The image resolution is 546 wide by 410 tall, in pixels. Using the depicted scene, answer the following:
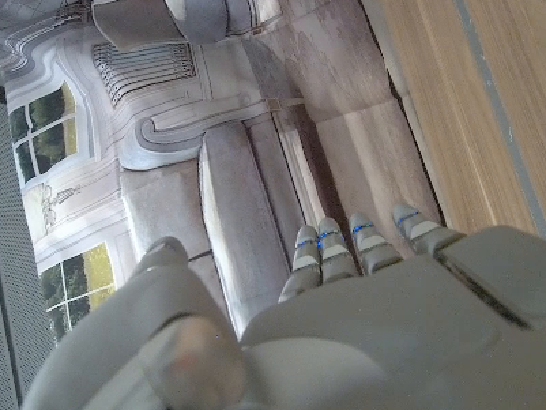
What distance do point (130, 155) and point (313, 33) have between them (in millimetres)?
420

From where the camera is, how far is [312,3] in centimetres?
61.5

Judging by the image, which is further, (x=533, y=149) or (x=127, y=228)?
(x=127, y=228)

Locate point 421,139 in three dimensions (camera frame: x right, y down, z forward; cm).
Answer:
(26.7, -10.8, 53.1)

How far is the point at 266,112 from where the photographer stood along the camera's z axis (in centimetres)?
55.2

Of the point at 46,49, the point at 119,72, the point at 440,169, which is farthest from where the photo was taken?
the point at 46,49

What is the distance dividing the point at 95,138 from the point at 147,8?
0.944 ft

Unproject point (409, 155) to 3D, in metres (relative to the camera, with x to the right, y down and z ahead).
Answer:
(0.244, -0.080, 0.530)

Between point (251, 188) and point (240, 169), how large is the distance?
1.43 inches

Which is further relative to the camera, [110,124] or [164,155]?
[110,124]

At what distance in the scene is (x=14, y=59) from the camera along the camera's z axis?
74.0 cm

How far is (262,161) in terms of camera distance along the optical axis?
529 mm

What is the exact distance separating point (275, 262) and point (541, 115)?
1.261ft

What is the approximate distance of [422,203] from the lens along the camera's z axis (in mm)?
517

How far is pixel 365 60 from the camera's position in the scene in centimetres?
56.6

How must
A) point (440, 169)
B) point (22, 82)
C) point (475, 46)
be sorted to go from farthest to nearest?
1. point (22, 82)
2. point (440, 169)
3. point (475, 46)

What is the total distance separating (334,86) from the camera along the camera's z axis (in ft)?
1.855

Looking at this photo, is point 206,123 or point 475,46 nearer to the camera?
point 475,46

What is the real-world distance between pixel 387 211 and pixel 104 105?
0.583 meters

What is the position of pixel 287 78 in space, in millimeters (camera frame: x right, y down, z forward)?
(30, -227, 591)

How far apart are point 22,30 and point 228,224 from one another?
2.123 ft

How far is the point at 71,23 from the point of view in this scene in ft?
2.219

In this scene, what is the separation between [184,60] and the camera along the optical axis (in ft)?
1.985
